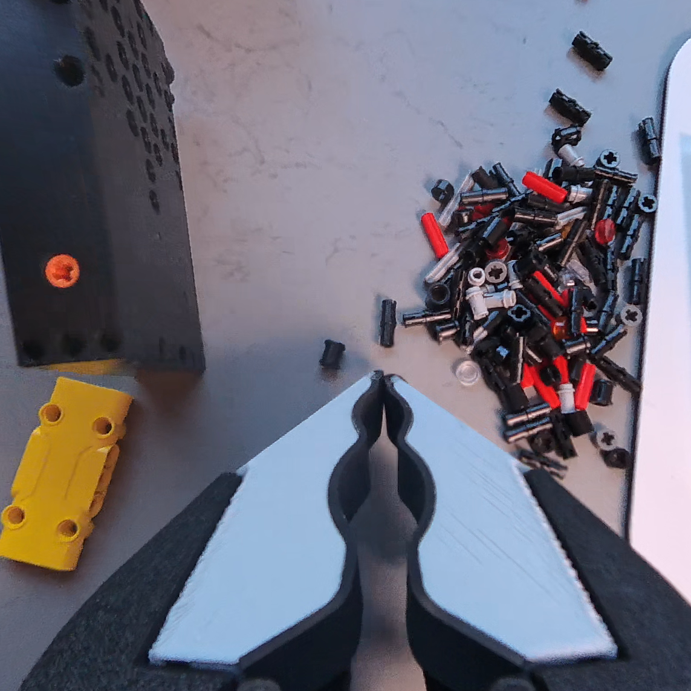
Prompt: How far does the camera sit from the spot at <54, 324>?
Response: Around 11.4 centimeters

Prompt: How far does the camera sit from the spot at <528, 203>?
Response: Around 16.9 centimeters

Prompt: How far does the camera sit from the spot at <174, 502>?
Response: Around 15.6 centimeters

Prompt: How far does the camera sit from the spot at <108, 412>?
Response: Around 15.8 centimeters

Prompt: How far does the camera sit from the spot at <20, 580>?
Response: Around 15.0 centimeters

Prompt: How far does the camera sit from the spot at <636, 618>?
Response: Around 5.9 centimeters

